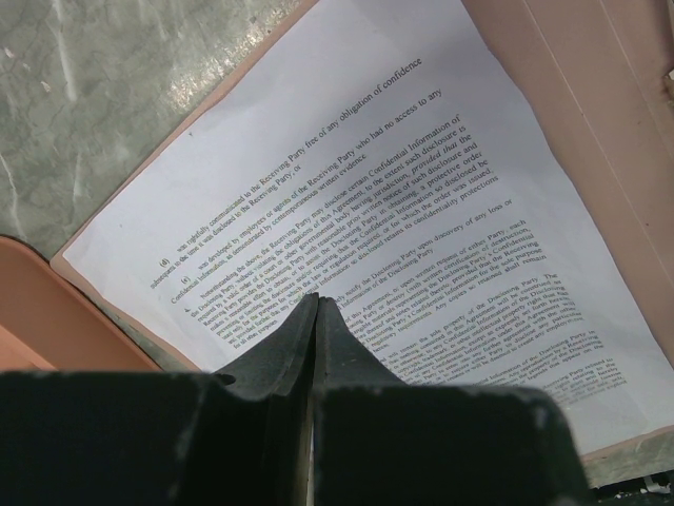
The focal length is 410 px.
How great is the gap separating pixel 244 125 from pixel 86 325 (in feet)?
0.446

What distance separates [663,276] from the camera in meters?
0.195

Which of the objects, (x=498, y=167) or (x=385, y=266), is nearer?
(x=498, y=167)

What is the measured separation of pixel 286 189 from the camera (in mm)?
180

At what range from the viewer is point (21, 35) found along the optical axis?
156 mm

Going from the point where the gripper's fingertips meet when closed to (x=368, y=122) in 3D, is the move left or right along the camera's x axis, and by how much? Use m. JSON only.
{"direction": "right", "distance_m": 0.019}

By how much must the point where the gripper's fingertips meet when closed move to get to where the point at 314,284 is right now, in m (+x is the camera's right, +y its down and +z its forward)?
(-0.005, -0.004, 0.057)

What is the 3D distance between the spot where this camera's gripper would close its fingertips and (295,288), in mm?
60

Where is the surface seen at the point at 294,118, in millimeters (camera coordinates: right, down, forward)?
(-16, -55, 165)

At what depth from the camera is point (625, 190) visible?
17.4cm

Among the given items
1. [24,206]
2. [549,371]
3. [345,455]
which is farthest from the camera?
[549,371]

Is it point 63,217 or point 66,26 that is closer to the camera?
point 66,26

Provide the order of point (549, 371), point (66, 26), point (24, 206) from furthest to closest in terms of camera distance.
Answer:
point (549, 371) > point (24, 206) > point (66, 26)

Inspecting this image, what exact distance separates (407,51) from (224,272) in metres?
0.128

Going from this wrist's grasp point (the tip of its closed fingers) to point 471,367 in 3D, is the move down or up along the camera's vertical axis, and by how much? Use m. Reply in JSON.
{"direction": "down", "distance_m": 0.045}

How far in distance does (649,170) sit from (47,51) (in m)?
0.246

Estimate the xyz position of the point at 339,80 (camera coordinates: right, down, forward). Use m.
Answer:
(0.002, -0.067, 0.157)

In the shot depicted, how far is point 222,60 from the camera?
0.157 m

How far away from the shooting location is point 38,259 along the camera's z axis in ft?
0.669

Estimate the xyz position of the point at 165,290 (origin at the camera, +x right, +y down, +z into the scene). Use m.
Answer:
(-0.088, 0.018, 0.213)

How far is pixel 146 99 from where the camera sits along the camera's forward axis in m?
0.166

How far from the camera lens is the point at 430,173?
0.173m

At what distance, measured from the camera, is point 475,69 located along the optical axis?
0.500 feet

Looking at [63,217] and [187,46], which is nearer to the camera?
[187,46]

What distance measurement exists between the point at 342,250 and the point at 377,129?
0.191 ft

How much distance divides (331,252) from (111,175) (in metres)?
0.105

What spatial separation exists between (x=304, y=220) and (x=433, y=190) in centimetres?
5.8
